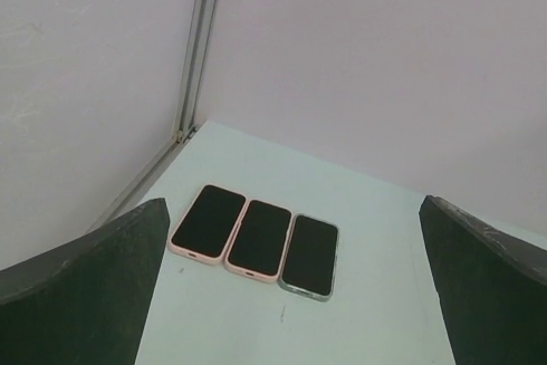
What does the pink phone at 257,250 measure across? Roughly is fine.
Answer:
The pink phone at 257,250: about 3 in.
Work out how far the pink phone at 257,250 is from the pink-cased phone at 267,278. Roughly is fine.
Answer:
2 in
